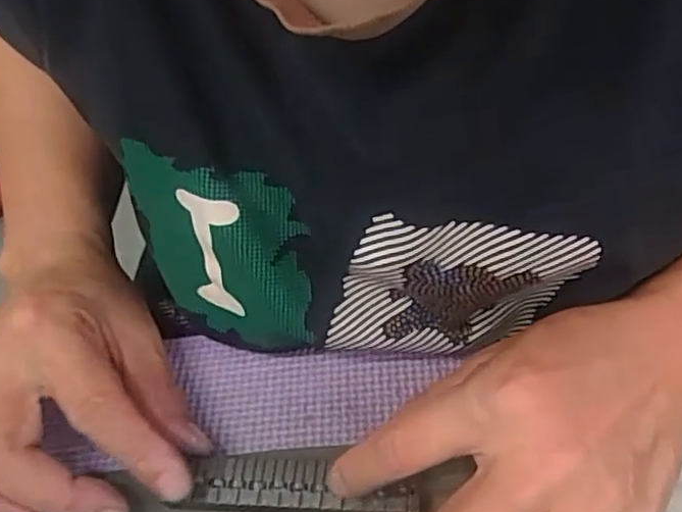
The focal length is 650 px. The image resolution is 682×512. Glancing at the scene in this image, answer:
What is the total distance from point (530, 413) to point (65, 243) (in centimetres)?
22.2

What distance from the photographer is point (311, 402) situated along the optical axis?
0.915 ft

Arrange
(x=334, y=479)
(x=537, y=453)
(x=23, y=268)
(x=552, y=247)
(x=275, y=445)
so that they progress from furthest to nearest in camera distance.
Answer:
(x=23, y=268)
(x=275, y=445)
(x=334, y=479)
(x=552, y=247)
(x=537, y=453)

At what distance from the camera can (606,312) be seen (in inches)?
8.68

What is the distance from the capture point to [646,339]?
0.706 ft

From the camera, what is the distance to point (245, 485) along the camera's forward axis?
0.246 meters

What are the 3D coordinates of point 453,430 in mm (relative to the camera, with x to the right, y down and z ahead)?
(34, 53, 194)

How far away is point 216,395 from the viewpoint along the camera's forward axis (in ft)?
0.945

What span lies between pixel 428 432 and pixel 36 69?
0.938 ft

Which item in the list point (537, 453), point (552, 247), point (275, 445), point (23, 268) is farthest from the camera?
point (23, 268)

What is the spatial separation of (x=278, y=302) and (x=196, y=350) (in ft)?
0.227

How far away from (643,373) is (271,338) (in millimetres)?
142

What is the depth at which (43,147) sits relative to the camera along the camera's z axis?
34.5cm

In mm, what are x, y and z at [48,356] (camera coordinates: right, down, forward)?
(-103, 36, 234)

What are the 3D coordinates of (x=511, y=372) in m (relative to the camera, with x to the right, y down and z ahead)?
(0.052, 0.035, 0.193)

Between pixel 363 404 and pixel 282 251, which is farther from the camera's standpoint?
pixel 363 404

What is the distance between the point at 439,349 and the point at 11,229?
215 millimetres

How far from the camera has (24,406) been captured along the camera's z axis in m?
0.236

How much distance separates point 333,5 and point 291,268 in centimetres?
10.1

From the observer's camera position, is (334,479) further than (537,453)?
Yes

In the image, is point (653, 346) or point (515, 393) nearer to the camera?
point (515, 393)

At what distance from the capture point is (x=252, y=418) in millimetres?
278

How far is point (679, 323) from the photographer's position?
219 millimetres
